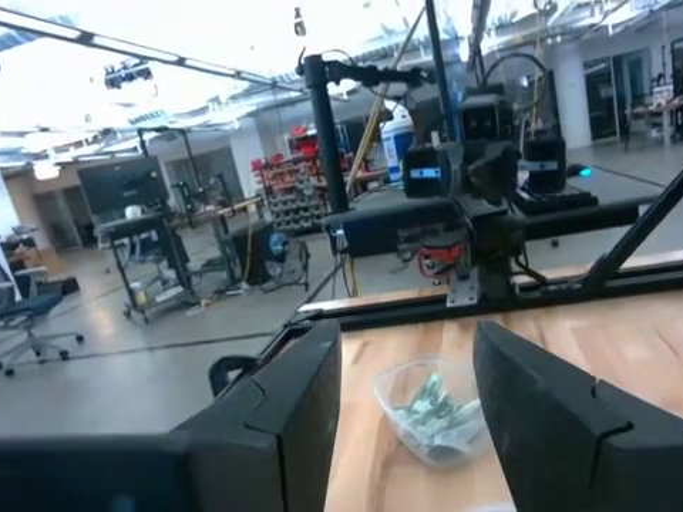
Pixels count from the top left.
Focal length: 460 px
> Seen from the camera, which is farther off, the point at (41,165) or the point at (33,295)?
point at (41,165)
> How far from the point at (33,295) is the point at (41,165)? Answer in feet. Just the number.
4.8
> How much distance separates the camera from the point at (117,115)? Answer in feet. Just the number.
15.3
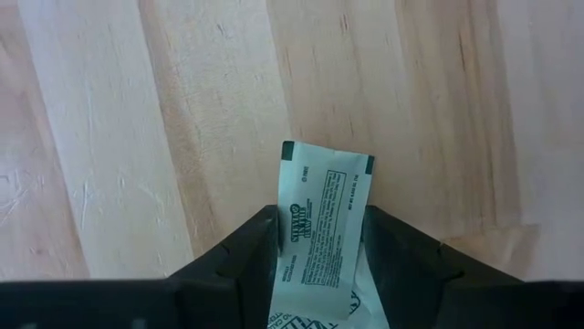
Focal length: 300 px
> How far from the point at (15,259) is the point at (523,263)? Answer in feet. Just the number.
0.6
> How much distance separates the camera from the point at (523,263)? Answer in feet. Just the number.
0.3
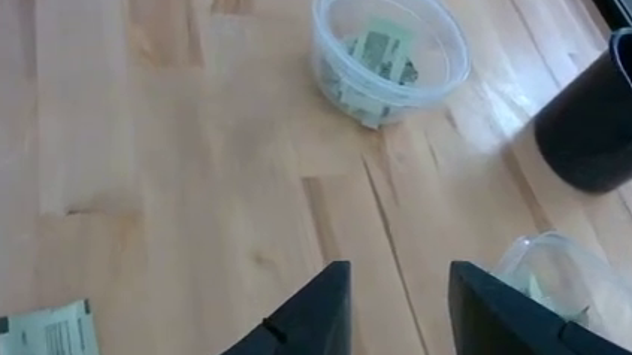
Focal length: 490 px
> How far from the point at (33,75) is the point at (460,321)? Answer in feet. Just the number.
0.9
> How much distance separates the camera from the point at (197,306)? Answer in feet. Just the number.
0.8
